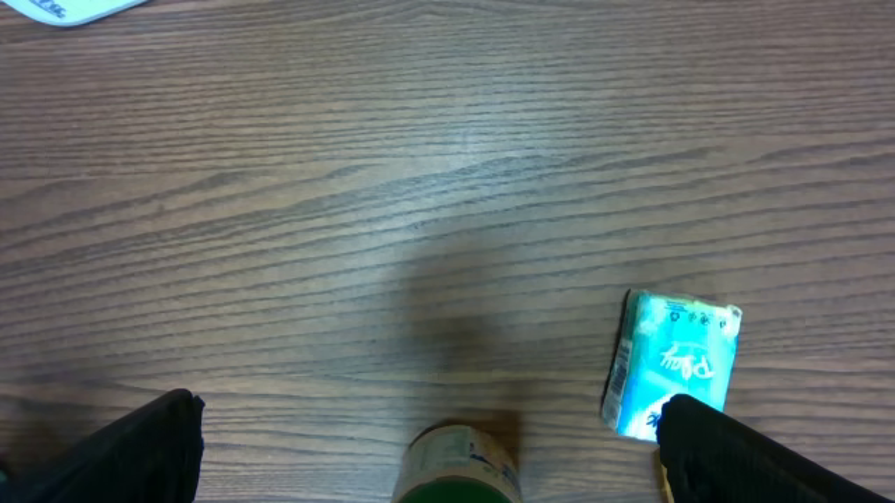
Question: Approaching the green-lidded jar to sweep it apart from the teal packet located at (676, 354): come at it from the right or left, in camera terms?
a. right
b. left
Answer: a.

Question: In a pixel editor, which arrow, right or left, would you hold to drag a marker placed on the green-lidded jar over to the teal packet located at (676, 354)?
a. left
b. right
Answer: b.

Question: If you swept your eyes up from the bottom edge of the picture, which of the green-lidded jar or the teal packet located at (676, 354) would you come to first?
a. the green-lidded jar
b. the teal packet
Answer: a.

Question: Ranked by vertical place in the image, with rank 1 nearest the top edge, which of the teal packet located at (676, 354) or the green-lidded jar has the lower-numbered rank?
a. the green-lidded jar
b. the teal packet
Answer: b.

